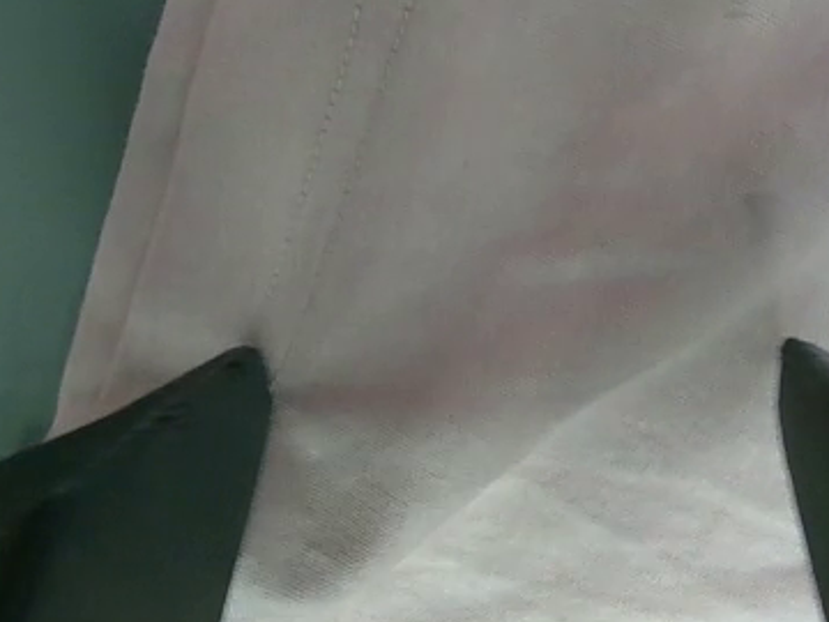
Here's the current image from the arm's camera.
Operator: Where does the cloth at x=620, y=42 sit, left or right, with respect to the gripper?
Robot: Right.
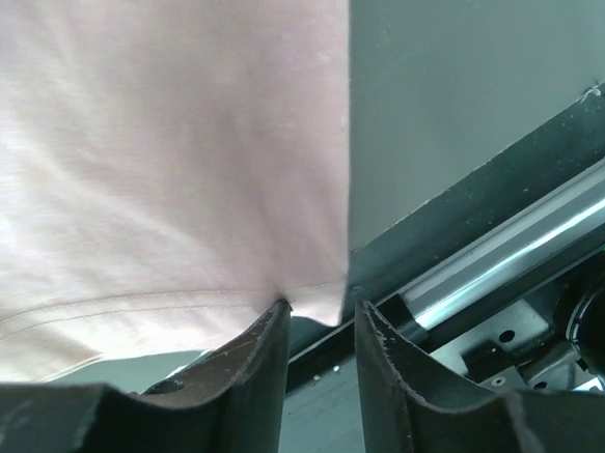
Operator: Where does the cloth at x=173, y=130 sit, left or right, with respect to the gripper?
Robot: Left.
